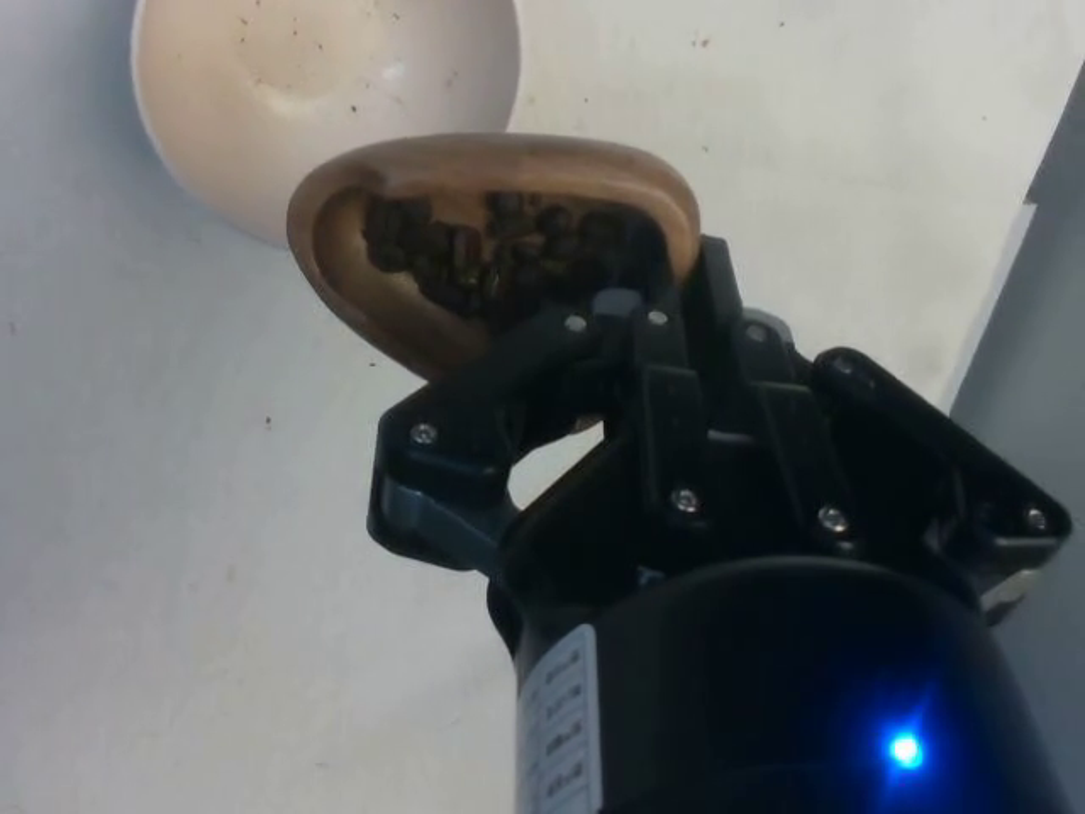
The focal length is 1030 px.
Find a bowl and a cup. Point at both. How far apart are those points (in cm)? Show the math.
Bowl: pixel (324, 94), depth ≈ 37.0 cm
Cup: pixel (494, 238), depth ≈ 20.7 cm
Gap in the image plane ≈ 10.6 cm
Depth gap = 37.0 − 20.7 = 16.3 cm
Total distance = √(gap in the image plane² + depth gap²) = √(10.6² + 16.3²) = 19.4 cm
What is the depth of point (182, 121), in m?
0.324
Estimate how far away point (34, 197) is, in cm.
36.0
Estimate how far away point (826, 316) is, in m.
0.526
